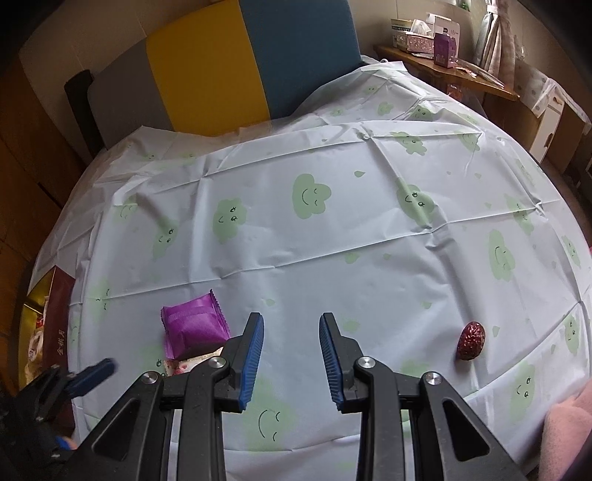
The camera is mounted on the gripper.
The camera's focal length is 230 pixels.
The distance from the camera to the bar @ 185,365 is 6.5 in.
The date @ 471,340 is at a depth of 5.2 in.
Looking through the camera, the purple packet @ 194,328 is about 6.9 in away.
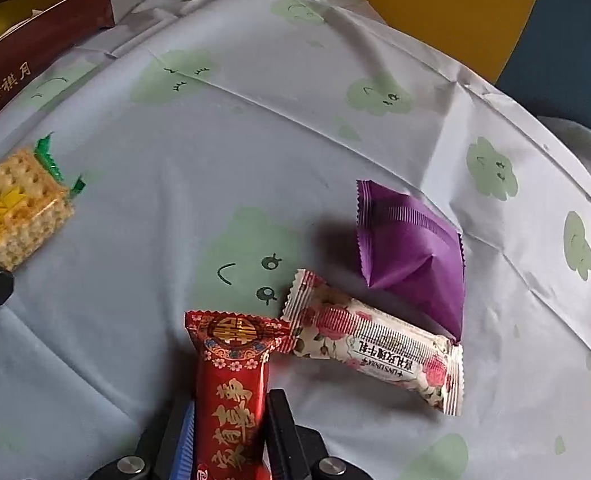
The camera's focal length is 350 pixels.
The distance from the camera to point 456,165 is 8.1 in.
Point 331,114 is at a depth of 8.0 in.
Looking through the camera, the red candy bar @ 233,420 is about 3.7 in away.
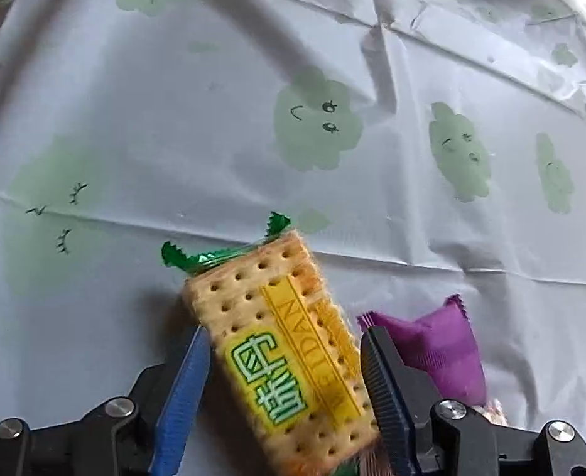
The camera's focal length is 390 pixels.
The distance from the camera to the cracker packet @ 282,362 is 5.0 in.
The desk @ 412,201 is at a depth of 7.4 in.
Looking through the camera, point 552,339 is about 7.3 in away.
